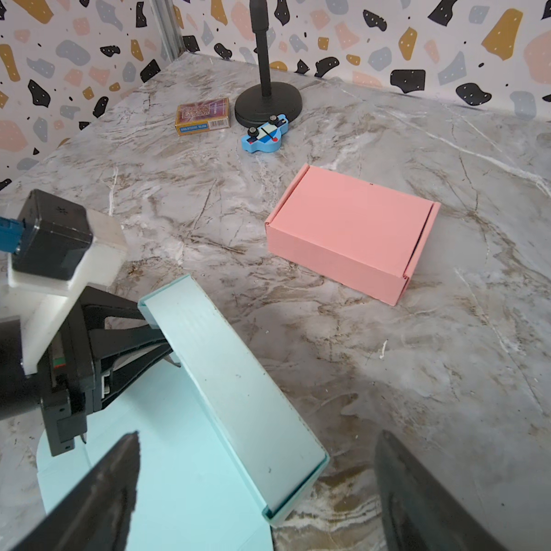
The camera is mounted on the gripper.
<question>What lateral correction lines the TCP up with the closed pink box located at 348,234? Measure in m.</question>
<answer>Right by 0.095 m.</answer>
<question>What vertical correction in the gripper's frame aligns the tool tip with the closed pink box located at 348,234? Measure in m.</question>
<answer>Down by 0.021 m.</answer>
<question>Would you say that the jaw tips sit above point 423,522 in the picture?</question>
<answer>Yes.</answer>
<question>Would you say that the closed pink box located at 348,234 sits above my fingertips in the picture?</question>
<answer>Yes.</answer>
